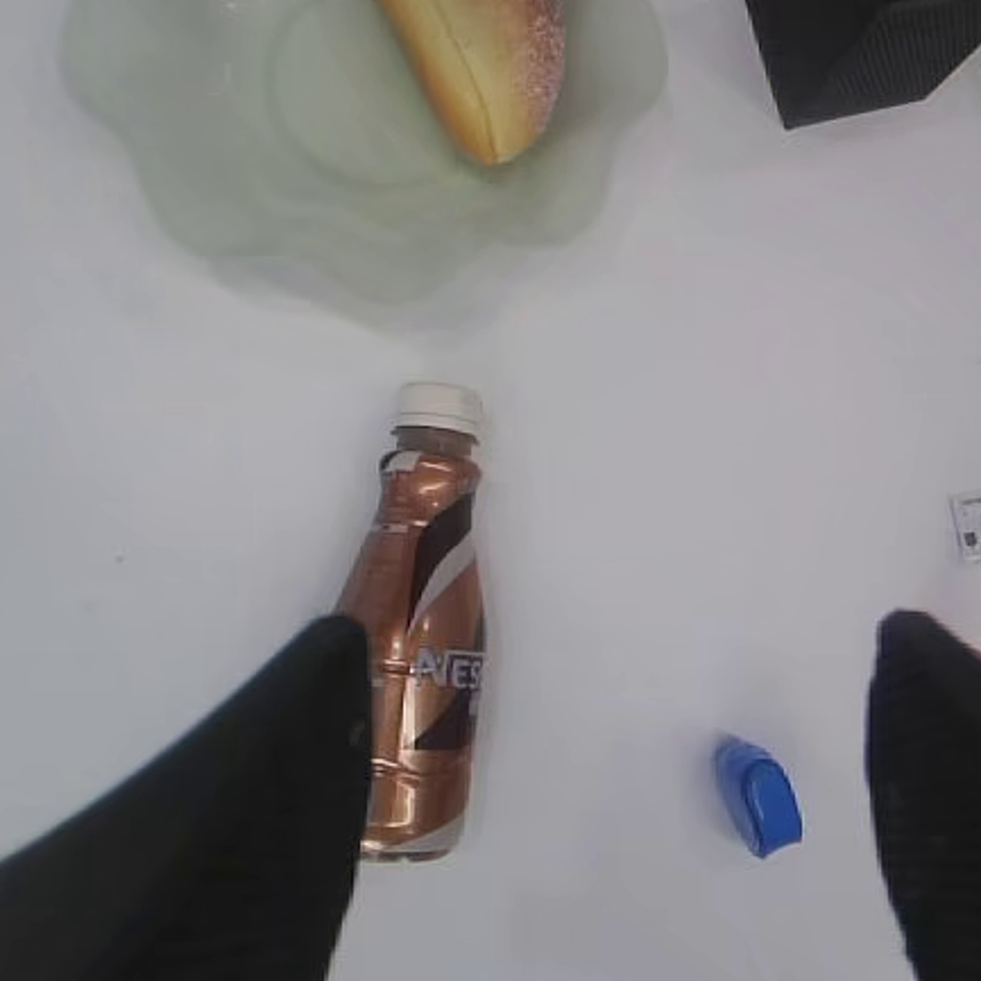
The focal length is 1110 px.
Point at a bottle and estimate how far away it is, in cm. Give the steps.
Position in the image: (411, 594)
Edges: (408, 386), (413, 859)
Apparent size = √((413 - 408)² + (859 - 386)²) = 473 px
Real size ≈ 16.2 cm
Depth = focal length × real size / apparent size = 1110 × 16.2 / 473 = 38.0 cm
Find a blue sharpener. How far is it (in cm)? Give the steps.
Position in the image: (753, 787)
Edges: (733, 739), (782, 847)
Apparent size = √((782 - 733)² + (847 - 739)²) = 119 px
Real size ≈ 4.2 cm
Depth = focal length × real size / apparent size = 1110 × 4.2 / 119 = 39.2 cm
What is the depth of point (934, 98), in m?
0.514
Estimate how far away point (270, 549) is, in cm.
43.2
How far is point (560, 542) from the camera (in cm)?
44.9
